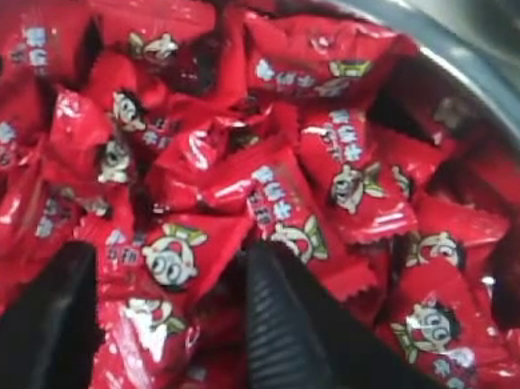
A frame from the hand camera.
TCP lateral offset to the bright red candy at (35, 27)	Left by 3.3 centimeters.
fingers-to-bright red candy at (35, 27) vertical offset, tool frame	Up by 3.6 centimeters.
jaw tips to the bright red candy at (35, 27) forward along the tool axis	5.3 centimeters.
